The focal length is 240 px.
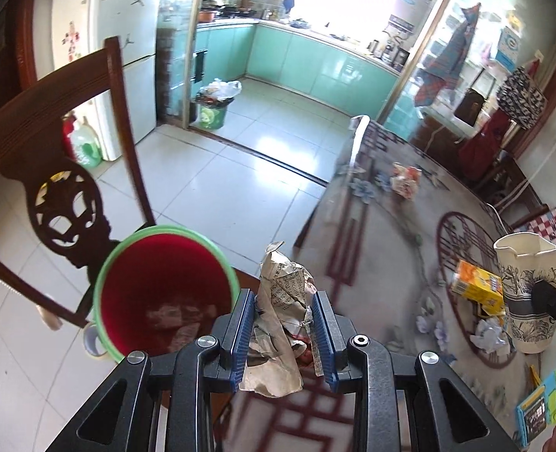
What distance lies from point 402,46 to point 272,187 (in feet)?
7.74

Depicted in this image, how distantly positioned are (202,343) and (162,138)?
1.77 m

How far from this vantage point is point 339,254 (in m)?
0.34

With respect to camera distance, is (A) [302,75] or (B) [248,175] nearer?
(B) [248,175]

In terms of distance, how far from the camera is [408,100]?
0.96m

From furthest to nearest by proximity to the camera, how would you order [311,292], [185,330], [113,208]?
[113,208], [185,330], [311,292]

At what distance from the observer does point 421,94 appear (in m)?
0.87

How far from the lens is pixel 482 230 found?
524 mm

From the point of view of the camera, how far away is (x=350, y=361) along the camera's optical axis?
0.07m

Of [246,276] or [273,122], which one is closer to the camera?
[246,276]

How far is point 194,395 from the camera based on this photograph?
0.05m

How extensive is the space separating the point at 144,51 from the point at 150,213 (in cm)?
121.4

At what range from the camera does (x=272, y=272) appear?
0.405 feet

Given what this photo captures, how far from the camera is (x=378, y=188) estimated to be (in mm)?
460

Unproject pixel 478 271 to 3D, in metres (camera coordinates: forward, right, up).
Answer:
(0.331, 0.388, -0.085)

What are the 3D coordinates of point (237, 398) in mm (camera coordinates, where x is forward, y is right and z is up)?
(208, -45, -189)

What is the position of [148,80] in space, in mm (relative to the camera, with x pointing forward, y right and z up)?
(1169, -846, 957)

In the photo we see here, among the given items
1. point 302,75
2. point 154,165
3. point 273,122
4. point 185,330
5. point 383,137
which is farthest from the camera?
point 302,75

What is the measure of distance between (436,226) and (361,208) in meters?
0.21

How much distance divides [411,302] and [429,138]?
1123 mm

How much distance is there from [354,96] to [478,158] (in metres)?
1.73

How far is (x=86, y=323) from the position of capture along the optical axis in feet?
1.29

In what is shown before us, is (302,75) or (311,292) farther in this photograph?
(302,75)
